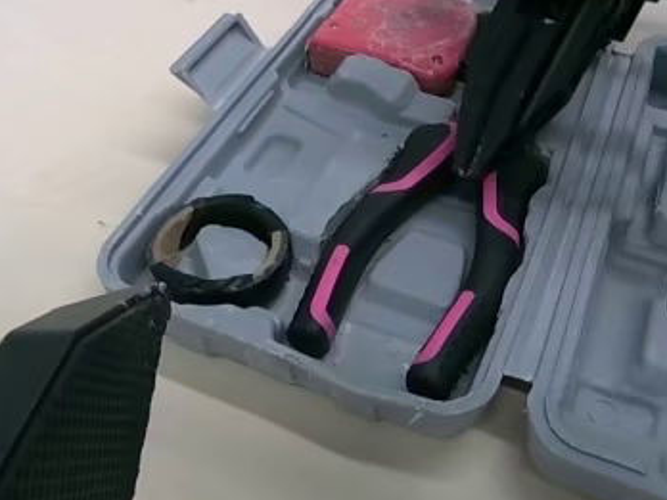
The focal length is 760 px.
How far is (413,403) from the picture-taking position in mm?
185

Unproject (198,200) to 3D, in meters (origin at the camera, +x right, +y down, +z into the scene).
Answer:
(-0.043, -0.016, 0.240)

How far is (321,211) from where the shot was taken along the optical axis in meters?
0.24

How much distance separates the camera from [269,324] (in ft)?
0.68

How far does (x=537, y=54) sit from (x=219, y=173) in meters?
0.11

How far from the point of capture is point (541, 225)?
23.1cm

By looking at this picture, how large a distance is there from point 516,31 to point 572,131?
0.155 feet

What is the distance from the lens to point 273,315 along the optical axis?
212 millimetres

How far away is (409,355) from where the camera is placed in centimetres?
21.2

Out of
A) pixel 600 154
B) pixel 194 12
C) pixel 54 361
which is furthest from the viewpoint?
pixel 194 12

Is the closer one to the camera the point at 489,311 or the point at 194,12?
the point at 489,311

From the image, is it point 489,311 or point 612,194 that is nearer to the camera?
point 489,311

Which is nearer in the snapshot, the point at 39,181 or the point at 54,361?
the point at 54,361

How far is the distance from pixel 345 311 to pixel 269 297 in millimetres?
23

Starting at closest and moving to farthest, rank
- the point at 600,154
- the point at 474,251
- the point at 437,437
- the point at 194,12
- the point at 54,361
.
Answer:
1. the point at 54,361
2. the point at 437,437
3. the point at 474,251
4. the point at 600,154
5. the point at 194,12

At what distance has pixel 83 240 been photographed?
0.25 meters

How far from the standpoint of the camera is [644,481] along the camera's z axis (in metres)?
0.17

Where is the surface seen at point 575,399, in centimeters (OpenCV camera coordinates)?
(6.4, 4.0, 19.6)

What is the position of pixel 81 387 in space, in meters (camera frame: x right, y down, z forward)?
(-0.024, 0.013, 0.073)

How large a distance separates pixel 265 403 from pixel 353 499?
37mm

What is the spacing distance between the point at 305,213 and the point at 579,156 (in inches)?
3.72

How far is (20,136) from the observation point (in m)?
0.29
